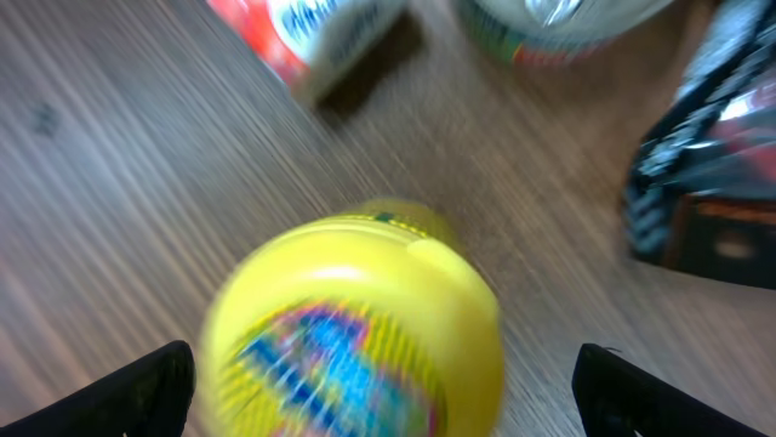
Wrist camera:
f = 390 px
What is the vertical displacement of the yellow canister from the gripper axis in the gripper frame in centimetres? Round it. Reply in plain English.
Should be 2 cm up.

